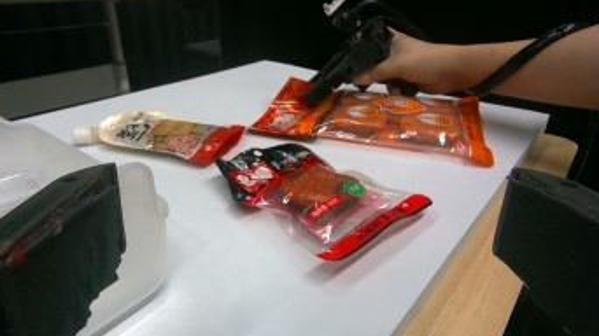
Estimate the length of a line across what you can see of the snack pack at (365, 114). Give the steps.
Actual size ≈ 25.0 cm
Endpoints: (274, 101), (482, 131)
Size in pixels = sqrt((482 - 274)^2 + (131 - 101)^2) = 210 px
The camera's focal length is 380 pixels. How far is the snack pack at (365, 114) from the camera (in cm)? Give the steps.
Distance = focal length * actual size / size in pixels = 380 * 25.0 / 210 = 45.2 cm
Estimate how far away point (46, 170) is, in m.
0.32
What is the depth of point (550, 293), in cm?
7.7
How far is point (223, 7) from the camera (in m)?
1.56
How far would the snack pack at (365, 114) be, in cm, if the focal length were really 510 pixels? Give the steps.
Distance = focal length * actual size / size in pixels = 510 * 25.0 / 210 = 60.7 cm
